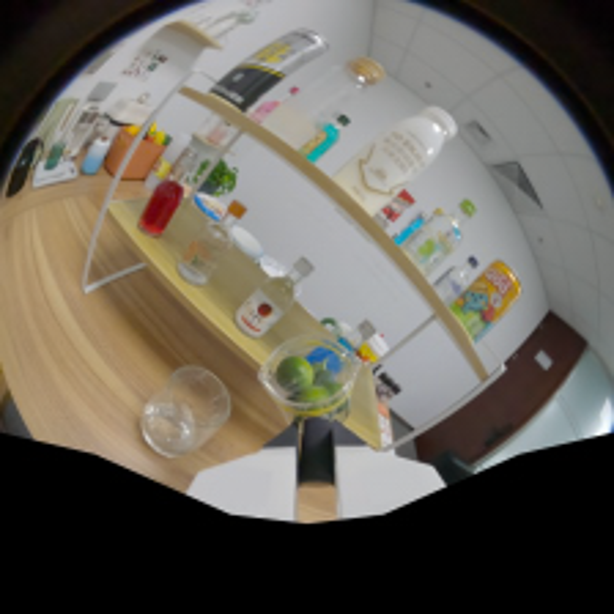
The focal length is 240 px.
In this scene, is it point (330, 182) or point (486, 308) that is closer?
point (330, 182)

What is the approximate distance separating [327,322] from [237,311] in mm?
503

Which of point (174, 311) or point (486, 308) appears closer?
point (486, 308)

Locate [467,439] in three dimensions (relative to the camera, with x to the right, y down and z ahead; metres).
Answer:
(1.714, 1.406, 1.823)

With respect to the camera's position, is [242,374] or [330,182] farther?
[242,374]

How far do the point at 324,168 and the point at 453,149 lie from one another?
1228 mm

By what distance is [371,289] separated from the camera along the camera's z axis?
2.064m

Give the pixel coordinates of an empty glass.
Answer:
[182, 409]

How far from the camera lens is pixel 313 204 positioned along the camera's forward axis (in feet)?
6.101

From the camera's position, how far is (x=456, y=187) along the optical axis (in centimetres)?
159.8

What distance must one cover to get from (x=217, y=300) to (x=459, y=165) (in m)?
2.301

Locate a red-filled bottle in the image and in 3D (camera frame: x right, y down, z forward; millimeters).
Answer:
(163,206), at (-156, -111, 208)

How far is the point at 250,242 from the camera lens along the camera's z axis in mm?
657

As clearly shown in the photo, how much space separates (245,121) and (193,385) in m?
0.248

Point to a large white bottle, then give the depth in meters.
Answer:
[404, 149], 0.155 meters

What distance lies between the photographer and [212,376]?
0.205 metres

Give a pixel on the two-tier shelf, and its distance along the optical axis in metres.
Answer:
[344, 206], 0.169 metres

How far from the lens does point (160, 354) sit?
1.026 feet

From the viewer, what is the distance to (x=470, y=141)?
52.42 inches

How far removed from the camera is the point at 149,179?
56.1cm

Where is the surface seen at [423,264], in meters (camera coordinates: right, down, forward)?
(0.105, -0.040, 0.197)
